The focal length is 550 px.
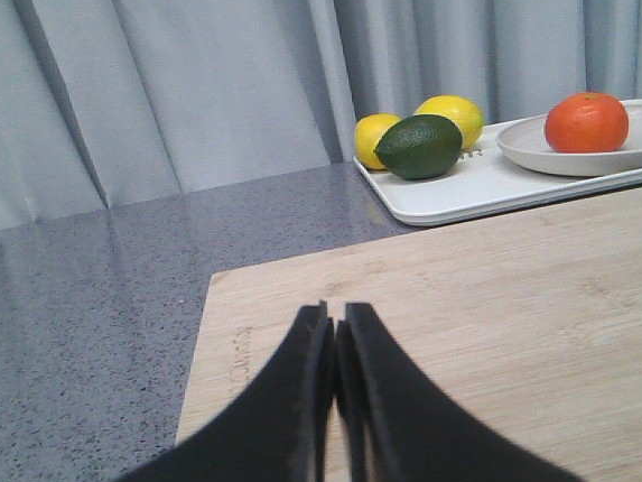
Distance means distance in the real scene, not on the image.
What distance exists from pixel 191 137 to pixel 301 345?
0.59 meters

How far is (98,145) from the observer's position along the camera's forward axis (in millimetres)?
638

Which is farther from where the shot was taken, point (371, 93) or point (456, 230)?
point (371, 93)

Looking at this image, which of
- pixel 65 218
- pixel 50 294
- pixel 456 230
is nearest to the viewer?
pixel 456 230

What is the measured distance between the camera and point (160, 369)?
1.036 ft

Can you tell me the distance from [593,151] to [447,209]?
15.2 cm

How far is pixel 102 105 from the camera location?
62.2 centimetres

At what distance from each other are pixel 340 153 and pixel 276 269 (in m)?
0.36

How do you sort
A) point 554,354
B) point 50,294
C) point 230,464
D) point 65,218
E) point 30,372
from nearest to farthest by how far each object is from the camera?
point 230,464 < point 554,354 < point 30,372 < point 50,294 < point 65,218

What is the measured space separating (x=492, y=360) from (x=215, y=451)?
19.8 centimetres

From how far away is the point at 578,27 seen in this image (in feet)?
2.23

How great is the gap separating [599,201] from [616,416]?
0.23 meters

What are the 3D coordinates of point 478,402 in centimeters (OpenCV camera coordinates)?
(6.2, 6.3, 22.0)

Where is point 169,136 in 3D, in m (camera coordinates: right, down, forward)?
(-0.179, -0.124, 0.652)

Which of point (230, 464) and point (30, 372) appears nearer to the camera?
point (230, 464)

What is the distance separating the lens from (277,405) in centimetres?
7.9

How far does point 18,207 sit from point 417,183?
463 mm

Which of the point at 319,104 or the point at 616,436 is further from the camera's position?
the point at 319,104

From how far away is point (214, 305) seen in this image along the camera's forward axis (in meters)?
0.34

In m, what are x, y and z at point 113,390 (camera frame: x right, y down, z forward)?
(-0.111, 0.080, 0.305)

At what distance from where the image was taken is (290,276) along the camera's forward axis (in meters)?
0.36

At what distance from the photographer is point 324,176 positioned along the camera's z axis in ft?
2.10

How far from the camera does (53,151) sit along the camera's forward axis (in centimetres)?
63.4
